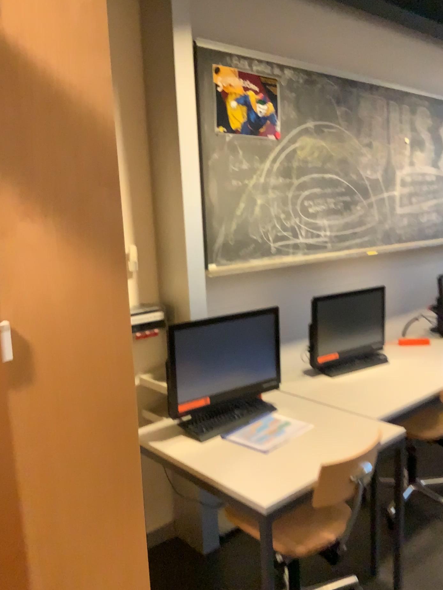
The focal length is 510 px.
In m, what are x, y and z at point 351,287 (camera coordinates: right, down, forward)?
(0.89, -0.05, 3.52)

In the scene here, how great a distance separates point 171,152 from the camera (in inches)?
90.5

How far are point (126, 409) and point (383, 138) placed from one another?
268 cm

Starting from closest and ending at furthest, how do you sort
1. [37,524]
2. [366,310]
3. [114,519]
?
[37,524] < [114,519] < [366,310]

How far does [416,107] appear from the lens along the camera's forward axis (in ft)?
11.5

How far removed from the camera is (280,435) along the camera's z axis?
1.99 m

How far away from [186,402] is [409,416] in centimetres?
132

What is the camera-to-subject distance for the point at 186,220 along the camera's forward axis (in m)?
2.32

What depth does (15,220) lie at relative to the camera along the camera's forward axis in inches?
40.3

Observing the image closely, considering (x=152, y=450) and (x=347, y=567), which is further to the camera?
(x=347, y=567)

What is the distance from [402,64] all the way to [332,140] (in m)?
1.34

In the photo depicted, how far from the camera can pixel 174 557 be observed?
2.46 m

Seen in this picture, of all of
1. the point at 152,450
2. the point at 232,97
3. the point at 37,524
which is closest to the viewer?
the point at 37,524

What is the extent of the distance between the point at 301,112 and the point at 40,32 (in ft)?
6.33

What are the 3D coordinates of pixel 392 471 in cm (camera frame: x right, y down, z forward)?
(85, 88, 259)

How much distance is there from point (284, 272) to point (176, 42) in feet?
4.69

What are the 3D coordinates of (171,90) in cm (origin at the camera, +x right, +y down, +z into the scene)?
(-22, -90, 225)

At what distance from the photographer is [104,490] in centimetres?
123

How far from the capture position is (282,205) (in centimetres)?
270

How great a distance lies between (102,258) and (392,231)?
2668 mm

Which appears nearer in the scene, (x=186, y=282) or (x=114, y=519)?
(x=114, y=519)

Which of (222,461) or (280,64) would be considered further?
(280,64)

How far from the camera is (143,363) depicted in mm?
2544
